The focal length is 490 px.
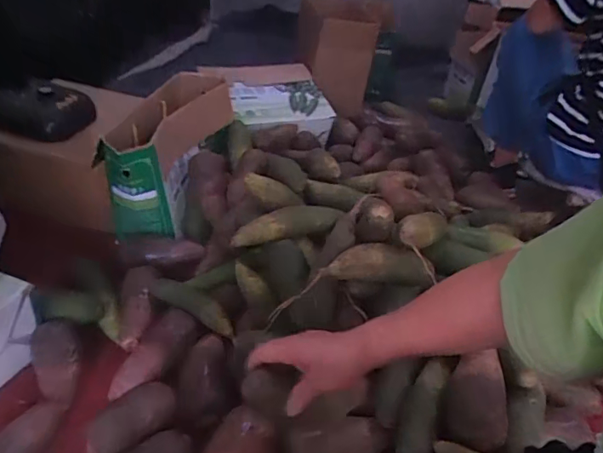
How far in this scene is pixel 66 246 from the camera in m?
1.181

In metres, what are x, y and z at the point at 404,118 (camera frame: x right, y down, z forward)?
(0.305, -0.319, 1.468)

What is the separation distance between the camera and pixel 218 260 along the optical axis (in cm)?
97.4

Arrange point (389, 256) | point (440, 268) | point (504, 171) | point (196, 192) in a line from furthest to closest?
point (504, 171)
point (196, 192)
point (440, 268)
point (389, 256)

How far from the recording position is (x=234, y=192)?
3.426ft

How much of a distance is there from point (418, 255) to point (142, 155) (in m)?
0.510

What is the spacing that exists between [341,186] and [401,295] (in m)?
0.279

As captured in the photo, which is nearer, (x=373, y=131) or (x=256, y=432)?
(x=256, y=432)

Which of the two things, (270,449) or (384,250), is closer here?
(270,449)

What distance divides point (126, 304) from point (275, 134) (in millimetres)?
621

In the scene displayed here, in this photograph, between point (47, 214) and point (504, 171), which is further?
point (504, 171)

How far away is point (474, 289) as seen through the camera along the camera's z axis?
1.463 ft

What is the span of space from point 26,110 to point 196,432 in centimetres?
78.3

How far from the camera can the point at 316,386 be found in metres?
0.501

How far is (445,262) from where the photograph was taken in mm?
880

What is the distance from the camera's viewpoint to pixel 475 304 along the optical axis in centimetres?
44.3

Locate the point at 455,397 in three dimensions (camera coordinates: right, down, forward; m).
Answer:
(0.210, 0.233, 0.678)

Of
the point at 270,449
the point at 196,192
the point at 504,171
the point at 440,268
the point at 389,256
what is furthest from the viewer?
the point at 504,171

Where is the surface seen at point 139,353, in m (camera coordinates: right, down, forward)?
(-0.259, 0.203, 0.774)

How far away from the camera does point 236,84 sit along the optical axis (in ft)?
4.885

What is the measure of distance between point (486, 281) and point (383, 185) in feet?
1.964

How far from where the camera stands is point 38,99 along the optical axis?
1101mm

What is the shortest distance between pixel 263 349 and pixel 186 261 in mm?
460
